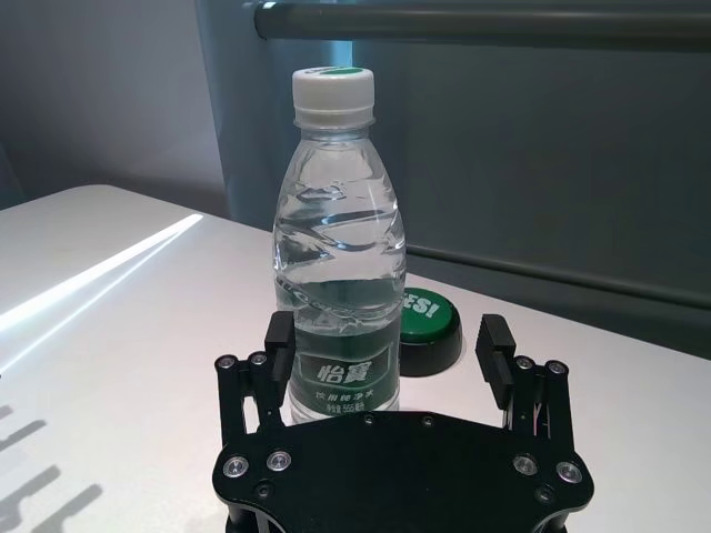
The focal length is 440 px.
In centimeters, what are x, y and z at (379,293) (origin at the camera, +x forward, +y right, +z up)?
(18.4, 0.9, -0.9)

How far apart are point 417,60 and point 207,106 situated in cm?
42.9

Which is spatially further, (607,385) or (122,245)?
(122,245)

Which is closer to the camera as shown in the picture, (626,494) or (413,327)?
(626,494)

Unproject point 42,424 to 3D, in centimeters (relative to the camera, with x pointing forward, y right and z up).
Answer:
(30.1, -21.9, -10.7)

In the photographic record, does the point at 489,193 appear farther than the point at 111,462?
Yes

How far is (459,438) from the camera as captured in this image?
4.26 inches

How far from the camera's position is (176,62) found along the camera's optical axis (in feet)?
1.853

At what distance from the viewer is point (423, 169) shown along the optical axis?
3.021 feet

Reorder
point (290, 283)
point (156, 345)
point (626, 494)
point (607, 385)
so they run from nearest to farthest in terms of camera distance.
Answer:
point (290, 283)
point (626, 494)
point (607, 385)
point (156, 345)

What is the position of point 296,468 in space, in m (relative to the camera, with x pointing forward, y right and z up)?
(0.101, -0.014, -0.046)

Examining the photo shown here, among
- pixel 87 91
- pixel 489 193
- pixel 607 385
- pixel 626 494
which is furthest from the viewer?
pixel 489 193

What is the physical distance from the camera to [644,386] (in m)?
0.332

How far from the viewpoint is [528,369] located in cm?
14.3

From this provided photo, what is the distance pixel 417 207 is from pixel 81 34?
66.1cm

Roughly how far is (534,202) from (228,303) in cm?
66.6

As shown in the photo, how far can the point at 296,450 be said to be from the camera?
10.5 cm

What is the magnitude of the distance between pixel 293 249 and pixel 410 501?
0.108 m

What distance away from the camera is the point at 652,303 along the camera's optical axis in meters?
0.689

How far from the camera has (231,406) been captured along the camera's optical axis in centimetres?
12.8

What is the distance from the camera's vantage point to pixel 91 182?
0.761m

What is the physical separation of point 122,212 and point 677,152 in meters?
0.878

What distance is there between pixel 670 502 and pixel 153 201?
0.663 metres
